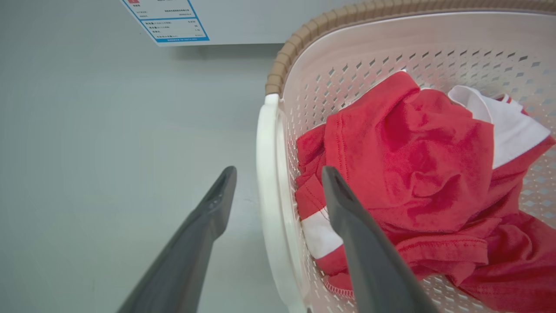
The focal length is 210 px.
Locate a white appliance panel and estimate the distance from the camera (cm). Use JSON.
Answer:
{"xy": [243, 21], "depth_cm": 23.0}

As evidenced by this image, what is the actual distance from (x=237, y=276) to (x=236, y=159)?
13.9 centimetres

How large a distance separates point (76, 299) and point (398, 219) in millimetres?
381

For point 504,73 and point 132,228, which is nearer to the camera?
point 504,73

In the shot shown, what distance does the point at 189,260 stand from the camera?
0.214 ft

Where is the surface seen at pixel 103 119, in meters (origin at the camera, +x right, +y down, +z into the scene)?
(-0.252, -0.067, 0.295)

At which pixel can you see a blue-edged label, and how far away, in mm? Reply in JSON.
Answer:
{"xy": [167, 20], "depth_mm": 221}

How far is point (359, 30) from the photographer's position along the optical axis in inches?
6.28

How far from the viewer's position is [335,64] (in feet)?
0.597

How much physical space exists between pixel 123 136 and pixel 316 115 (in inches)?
10.53

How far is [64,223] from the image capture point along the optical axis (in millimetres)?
267

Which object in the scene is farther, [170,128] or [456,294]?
[170,128]

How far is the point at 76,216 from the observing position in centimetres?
26.8

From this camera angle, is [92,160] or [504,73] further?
[92,160]

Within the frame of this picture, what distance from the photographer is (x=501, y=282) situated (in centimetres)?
14.6

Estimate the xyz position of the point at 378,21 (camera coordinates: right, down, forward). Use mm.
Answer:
(74, -109, 154)

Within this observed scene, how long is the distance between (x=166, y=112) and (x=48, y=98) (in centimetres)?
19.7

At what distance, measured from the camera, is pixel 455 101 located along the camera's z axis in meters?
0.211

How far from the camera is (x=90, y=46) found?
320 millimetres
